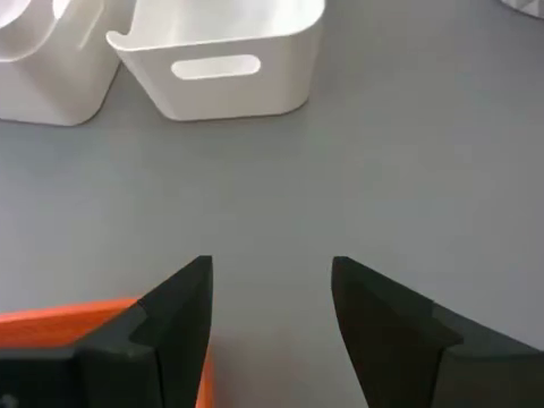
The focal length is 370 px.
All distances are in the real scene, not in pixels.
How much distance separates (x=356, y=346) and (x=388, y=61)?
28.0 cm

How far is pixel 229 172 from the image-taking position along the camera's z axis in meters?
0.277

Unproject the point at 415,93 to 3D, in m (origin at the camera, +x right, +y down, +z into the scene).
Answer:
(0.111, -0.086, 0.297)

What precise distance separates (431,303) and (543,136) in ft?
0.857

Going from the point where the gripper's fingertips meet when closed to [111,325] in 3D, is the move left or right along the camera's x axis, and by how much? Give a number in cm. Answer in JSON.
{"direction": "left", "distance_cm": 2.9}

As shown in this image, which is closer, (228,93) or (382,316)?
(382,316)

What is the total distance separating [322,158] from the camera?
27.8 cm

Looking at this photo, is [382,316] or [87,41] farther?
[87,41]

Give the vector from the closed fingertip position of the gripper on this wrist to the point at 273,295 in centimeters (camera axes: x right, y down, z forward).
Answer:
(0.0, 3.9, 12.7)

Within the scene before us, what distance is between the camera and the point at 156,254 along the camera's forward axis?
0.253m

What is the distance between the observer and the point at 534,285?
0.232 m

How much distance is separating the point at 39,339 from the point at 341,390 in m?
0.173

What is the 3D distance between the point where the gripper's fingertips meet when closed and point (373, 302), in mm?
36

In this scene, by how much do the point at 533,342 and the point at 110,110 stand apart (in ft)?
1.125

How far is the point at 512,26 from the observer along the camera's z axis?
0.320 meters

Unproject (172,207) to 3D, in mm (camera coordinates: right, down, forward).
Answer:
(-74, 3, 267)

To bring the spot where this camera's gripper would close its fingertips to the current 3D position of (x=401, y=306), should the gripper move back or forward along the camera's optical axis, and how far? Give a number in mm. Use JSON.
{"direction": "back", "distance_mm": 35}

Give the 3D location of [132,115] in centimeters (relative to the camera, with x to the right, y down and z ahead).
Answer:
(-12.1, -7.7, 30.7)

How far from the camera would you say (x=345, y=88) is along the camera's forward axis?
30.4 cm

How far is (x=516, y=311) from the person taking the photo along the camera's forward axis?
0.226 metres

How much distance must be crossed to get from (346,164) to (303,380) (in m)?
0.149

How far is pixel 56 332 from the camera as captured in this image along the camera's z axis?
0.612ft

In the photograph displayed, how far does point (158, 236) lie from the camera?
0.849ft
